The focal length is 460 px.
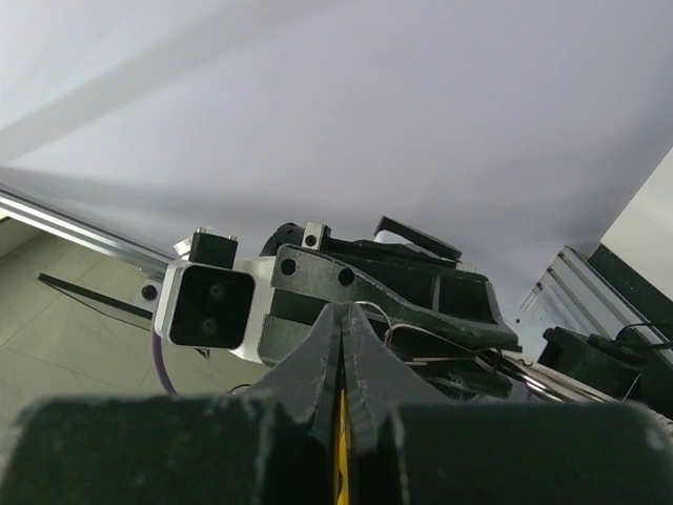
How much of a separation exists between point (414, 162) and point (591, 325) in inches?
12.87

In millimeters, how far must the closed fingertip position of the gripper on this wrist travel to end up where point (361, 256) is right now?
86

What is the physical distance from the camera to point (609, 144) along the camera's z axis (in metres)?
0.640

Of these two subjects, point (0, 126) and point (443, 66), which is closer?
point (443, 66)

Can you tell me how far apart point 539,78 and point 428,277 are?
52.2 centimetres

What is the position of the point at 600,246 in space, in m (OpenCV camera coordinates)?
(0.382, -0.008, 0.644)

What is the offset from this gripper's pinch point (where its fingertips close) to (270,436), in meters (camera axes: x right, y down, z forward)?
(-0.007, -0.005, -0.115)

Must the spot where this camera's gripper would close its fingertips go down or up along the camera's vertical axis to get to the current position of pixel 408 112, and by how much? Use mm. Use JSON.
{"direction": "up", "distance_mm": 216}

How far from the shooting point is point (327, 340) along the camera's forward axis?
10.7 cm

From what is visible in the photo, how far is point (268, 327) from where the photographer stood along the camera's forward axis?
0.219 metres

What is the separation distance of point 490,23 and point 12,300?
10.823 ft

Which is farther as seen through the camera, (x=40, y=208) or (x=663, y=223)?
(x=40, y=208)

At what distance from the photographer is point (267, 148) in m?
0.665

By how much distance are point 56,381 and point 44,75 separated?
2.462 meters

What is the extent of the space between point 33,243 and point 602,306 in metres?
3.753

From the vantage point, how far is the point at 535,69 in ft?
1.977

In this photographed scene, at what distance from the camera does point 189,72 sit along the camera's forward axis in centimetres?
62.2

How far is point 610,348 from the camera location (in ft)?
1.290

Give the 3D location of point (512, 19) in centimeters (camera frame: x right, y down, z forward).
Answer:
(22.6, -29.9, 57.7)

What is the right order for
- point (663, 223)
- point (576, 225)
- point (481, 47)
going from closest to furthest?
point (663, 223) → point (481, 47) → point (576, 225)

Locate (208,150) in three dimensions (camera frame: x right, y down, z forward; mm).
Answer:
(-187, -149, 670)

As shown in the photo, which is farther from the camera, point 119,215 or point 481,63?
point 119,215

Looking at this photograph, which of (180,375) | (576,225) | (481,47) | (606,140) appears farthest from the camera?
(180,375)

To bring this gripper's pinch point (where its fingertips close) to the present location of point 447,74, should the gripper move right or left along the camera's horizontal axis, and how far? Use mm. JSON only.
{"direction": "right", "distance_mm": 149}

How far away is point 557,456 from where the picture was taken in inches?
1.18

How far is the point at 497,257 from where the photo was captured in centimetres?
72.9

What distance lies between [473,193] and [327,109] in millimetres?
250
